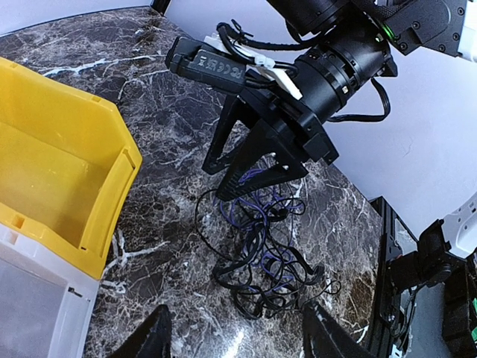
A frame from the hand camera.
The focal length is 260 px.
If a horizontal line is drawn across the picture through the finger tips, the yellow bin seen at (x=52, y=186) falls above it.
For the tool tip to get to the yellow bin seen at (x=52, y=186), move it 17 centimeters left, 0 centimeters up and 11 centimeters forward.
